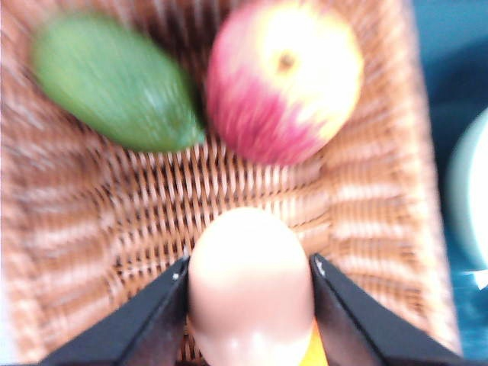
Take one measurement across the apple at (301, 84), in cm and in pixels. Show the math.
Real span ≈ 6.8 cm
Endpoints: (208, 71), (359, 93)
Span in the image = sqrt((359 - 208)^2 + (93 - 71)^2) = 153 px
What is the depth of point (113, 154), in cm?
20.0
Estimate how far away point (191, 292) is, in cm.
10.8
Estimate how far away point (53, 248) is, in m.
0.162
